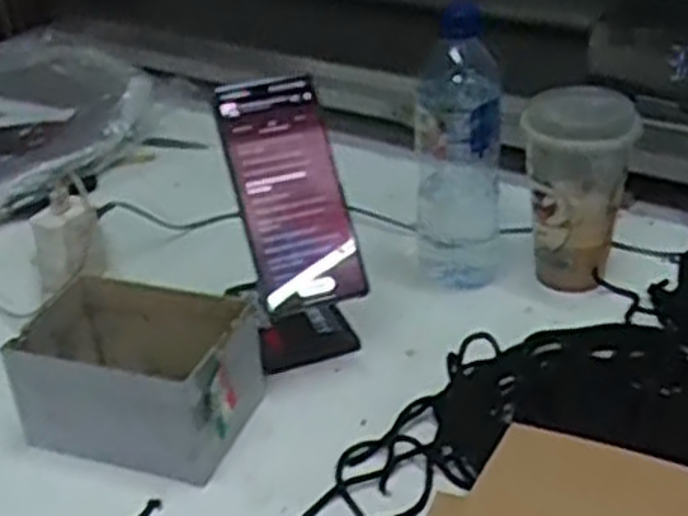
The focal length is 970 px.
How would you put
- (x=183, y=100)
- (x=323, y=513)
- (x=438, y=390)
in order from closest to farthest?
(x=323, y=513) → (x=438, y=390) → (x=183, y=100)

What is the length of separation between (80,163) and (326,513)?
0.509 meters

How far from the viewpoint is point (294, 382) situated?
70.5 cm

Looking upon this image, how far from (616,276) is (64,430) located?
1.494 ft

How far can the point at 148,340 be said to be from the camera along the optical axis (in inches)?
27.27

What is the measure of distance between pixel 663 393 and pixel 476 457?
0.450ft

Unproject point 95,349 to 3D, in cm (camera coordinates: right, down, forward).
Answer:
(-18.1, 6.7, 70.6)

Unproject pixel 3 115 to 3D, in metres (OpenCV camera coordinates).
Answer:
(-0.379, -0.159, 1.078)

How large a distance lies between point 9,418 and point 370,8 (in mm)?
696

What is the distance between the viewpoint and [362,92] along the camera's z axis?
100.2 cm

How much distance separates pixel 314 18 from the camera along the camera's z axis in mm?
1238

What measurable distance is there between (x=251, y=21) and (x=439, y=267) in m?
0.610

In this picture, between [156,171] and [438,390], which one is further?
[156,171]

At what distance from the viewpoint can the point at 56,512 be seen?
0.602 metres

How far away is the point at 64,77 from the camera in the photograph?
116.4 cm

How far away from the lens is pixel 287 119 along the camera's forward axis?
27.11 inches

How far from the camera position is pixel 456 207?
785 millimetres

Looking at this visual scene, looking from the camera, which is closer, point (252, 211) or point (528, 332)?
point (252, 211)

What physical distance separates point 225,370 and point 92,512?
4.68 inches

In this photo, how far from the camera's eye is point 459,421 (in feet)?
2.084

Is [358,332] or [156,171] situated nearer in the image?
[358,332]

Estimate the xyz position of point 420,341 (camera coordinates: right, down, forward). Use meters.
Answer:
(0.058, 0.064, 0.736)

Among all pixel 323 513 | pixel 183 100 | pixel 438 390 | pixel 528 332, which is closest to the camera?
pixel 323 513
